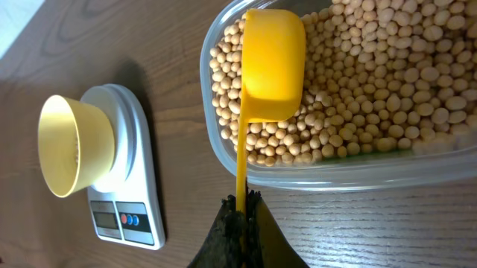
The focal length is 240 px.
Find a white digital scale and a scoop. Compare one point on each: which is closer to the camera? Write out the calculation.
White digital scale: at (124, 209), depth ≈ 31.5 cm
Scoop: at (273, 37), depth ≈ 11.4 cm
Depths: 11.4 < 31.5
Answer: scoop
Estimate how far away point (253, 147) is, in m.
0.16
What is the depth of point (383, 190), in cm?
17.0
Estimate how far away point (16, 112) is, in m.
0.63
